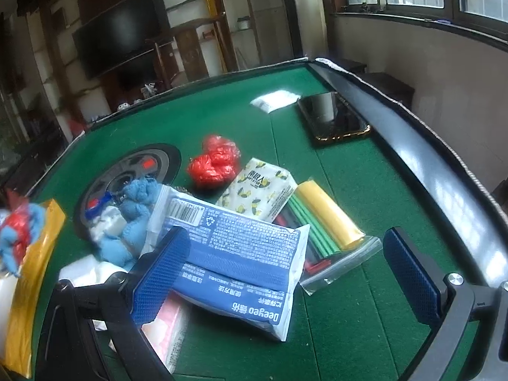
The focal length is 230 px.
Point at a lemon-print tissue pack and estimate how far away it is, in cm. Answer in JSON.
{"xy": [260, 189], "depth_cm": 19.6}
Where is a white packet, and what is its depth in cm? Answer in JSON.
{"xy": [275, 101], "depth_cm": 43.5}
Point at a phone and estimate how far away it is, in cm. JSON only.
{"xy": [331, 120], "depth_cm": 33.3}
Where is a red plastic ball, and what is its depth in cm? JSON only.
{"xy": [214, 165], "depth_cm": 25.2}
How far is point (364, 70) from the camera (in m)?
1.549
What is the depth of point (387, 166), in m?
0.250
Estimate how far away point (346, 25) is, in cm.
157.9
